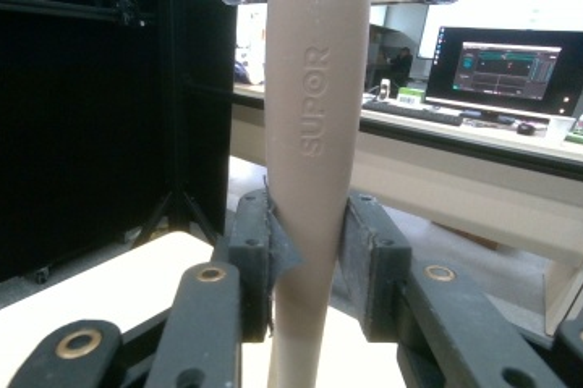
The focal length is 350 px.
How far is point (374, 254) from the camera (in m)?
0.075
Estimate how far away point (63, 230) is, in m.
1.195
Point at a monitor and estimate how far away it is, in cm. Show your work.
Location: (506, 71)
Edge pixels: (513, 114), (516, 30)
Size in the image = √((516 - 513)² + (114 - 30)²) = 84 px
True size ≈ 32.9 cm
Depth = focal length × true size / size in the image = 350 × 32.9 / 84 = 137.1 cm
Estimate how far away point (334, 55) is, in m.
0.078
